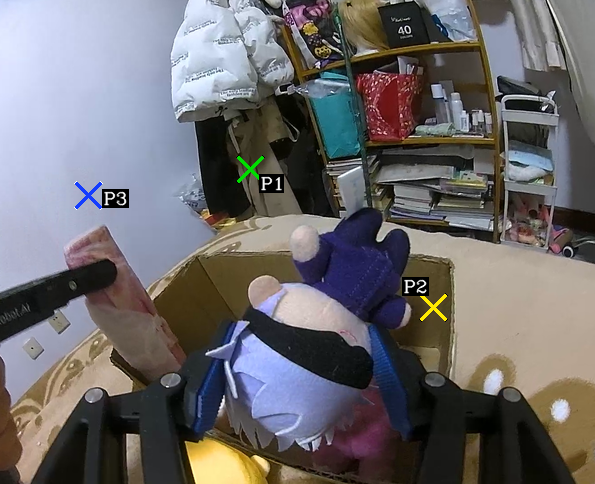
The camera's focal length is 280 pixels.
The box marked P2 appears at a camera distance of 7.4 in.
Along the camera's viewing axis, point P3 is 36.4 in out.
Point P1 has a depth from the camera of 45.1 in.
